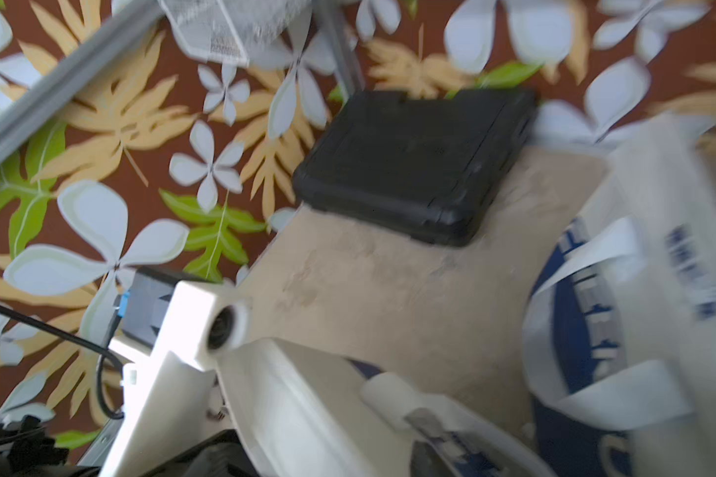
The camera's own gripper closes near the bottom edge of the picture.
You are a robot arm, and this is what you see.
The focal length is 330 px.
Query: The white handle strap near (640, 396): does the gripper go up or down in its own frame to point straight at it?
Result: Shift down.
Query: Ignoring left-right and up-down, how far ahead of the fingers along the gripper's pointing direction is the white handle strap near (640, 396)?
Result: Roughly 2.6 in ahead of the tips.
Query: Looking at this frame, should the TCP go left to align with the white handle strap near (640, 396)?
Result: No
